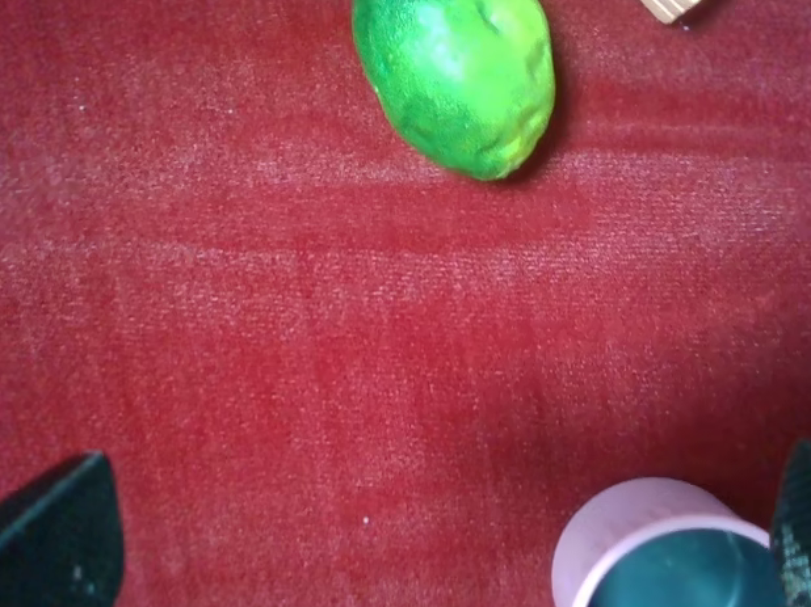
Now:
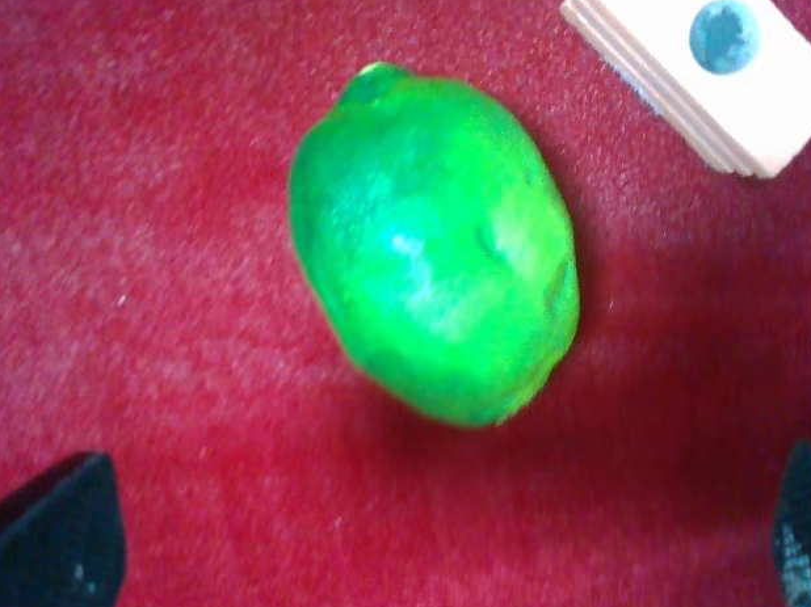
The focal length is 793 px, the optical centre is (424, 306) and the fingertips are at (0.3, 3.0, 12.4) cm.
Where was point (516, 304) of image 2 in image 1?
[506, 60]
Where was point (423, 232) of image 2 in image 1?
[442, 0]
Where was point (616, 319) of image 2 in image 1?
[592, 136]
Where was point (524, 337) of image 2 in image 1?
[512, 86]
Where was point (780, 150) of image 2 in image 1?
out of view
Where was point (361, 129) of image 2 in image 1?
out of view
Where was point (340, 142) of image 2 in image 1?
out of view
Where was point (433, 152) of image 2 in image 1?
out of view
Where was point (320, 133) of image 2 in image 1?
out of view
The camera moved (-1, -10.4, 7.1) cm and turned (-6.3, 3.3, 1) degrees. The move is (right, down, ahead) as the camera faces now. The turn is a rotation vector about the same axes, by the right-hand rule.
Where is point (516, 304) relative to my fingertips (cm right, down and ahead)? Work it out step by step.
In image 1: (506, 60)
Lens distortion: small
With the camera's turn undone = (506, 60) rotated by (6.3, -3.3, -1) degrees = (457, -39)
Disparity in y = -39 − 304 = -343 px
Pixels from centre = -39 − 306 = -345 px
Depth = (focal length × move down − pixels from centre × move ahead) ÷ disparity = (793 × (-10.4) − (-345) × 7.1) ÷ (-343) = (-8247.2 − (-2449.5)) ÷ (-343) = -5797.7 ÷ (-343) = 16.9 cm
Right of the camera = (x − centre x) × depth ÷ focal length = (516 − 424) × 16.9 ÷ 793 = 2.0 cm
Down from the camera = (y − centre y) × depth ÷ focal length = (304 − 306) × 16.9 ÷ 793 = 0.0 cm
From the fingertips = (right, down, depth) − fingertips = (2.0, 0.0, 16.9) − (0.3, 3.0, 12.4) = (1.7, -3.0, 4.5) cm
Would the fingertips close on that exact spot? no
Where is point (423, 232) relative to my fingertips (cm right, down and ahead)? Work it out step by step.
In image 1: (442, 0)
Lens distortion: small
With the camera's turn undone = (442, 0) rotated by (6.3, -3.3, -1) degrees = (390, -105)
Disparity in y = -105 − 232 = -337 px
Pixels from centre = -105 − 306 = -411 px
Depth = (focal length × move down − pixels from centre × move ahead) ÷ disparity = (793 × (-10.4) − (-411) × 7.1) ÷ (-337) = (-8247.2 − (-2918.1)) ÷ (-337) = -5329.1 ÷ (-337) = 15.8 cm
Right of the camera = (x − centre x) × depth ÷ focal length = (423 − 424) × 15.8 ÷ 793 = 0.0 cm
Down from the camera = (y − centre y) × depth ÷ focal length = (232 − 306) × 15.8 ÷ 793 = -1.5 cm
From the fingertips = (right, down, depth) − fingertips = (0.0, -1.5, 15.8) − (0.3, 3.0, 12.4) = (-0.3, -4.5, 3.4) cm
Would the fingertips close on that exact spot? no
